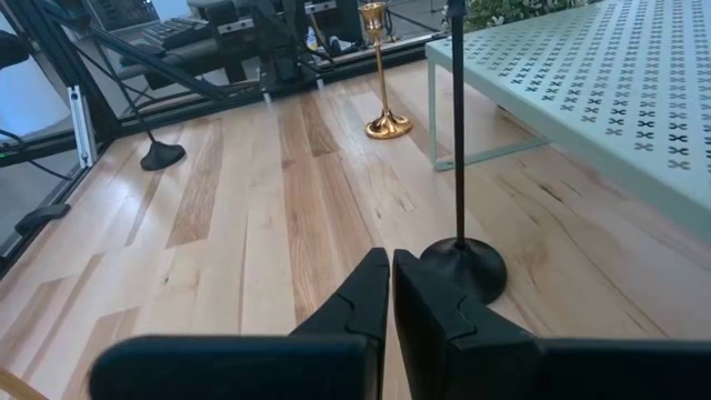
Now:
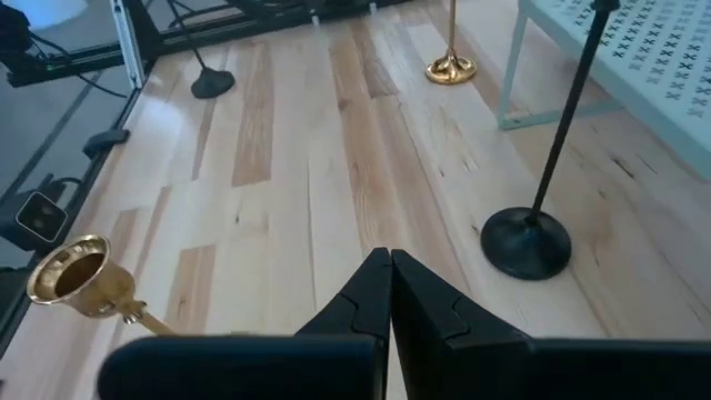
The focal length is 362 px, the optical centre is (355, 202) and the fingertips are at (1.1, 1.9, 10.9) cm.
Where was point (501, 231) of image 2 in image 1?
[436, 261]
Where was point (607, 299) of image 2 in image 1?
[548, 319]
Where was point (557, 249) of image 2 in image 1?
[492, 273]
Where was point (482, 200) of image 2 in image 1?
[418, 235]
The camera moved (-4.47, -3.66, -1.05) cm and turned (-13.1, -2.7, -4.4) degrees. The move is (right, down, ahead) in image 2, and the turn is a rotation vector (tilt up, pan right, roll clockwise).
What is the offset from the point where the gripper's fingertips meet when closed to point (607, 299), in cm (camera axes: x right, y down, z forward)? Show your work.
Same point in image 1: (548, 319)
Lens distortion: small
With the camera's turn undone = (548, 319) rotated by (13.1, 2.7, 4.4) degrees = (554, 249)
Shift in x = 554 - 607 = -53 px
Pixels from centre = 554 - 355 = 199 px
Depth = (focal length * move right - pixels from centre * move ahead) / shift = (362 * (-4.47) - 199 * (-1.05)) / (-53) = (-1618.14 - (-208.95)) / (-53) = -1409.19 / (-53) = 26.6 cm
Right of the camera ≈ 18.7 cm
Down from the camera ≈ 7.2 cm
From the fingertips = (right, down, depth) - fingertips = (18.7, 7.2, 26.6) - (1.1, 1.9, 10.9) = (17.6, 5.3, 15.7) cm
Between the fingers? no
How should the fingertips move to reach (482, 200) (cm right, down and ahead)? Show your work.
Same point in image 1: (418, 235)
Lens distortion: small
With the camera's turn undone = (418, 235) rotated by (13.1, 2.7, 4.4) degrees = (437, 157)
Shift in x = 437 - 482 = -45 px
Pixels from centre = 437 - 355 = 82 px
Depth = (focal length * move right - pixels from centre * move ahead) / shift = (362 * (-4.47) - 82 * (-1.05)) / (-45) = (-1618.14 - (-86.1)) / (-45) = -1532.04 / (-45) = 34.0 cm
Right of the camera = (x - centre x) * depth / focal length = (482 - 355) * 34.0 / 362 = 11.9 cm
Down from the camera = (y - centre y) * depth / focal length = (200 - 202) * 34.0 / 362 = -0.2 cm
From the fingertips = (right, down, depth) - fingertips = (11.9, -0.2, 34.0) - (1.1, 1.9, 10.9) = (10.8, -2.1, 23.1) cm
Between the fingers? no
